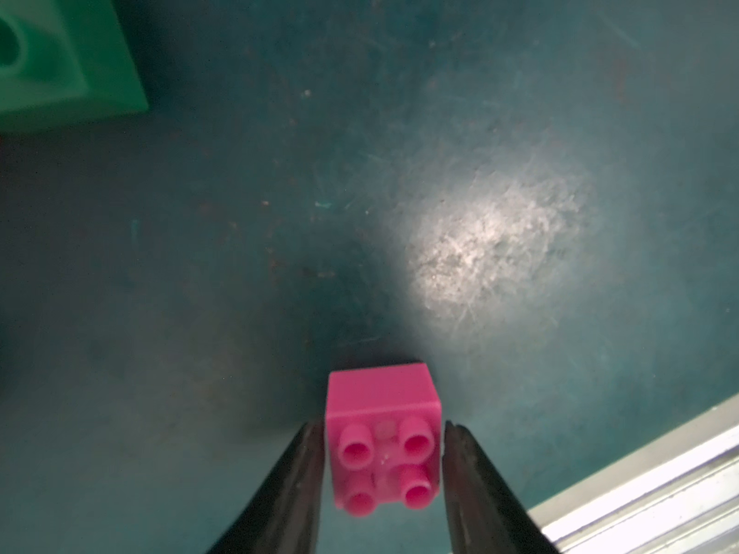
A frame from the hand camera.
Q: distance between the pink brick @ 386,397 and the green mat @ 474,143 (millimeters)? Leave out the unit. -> 67
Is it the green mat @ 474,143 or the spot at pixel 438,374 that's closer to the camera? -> green mat @ 474,143
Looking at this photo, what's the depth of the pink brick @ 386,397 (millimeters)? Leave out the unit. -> 82
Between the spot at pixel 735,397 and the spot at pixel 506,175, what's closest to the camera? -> spot at pixel 506,175
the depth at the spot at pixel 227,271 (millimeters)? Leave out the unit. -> 89
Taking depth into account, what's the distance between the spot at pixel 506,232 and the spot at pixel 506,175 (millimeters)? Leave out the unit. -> 15
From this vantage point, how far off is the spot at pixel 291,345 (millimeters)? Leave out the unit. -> 96
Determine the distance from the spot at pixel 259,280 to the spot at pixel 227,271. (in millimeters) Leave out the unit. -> 9
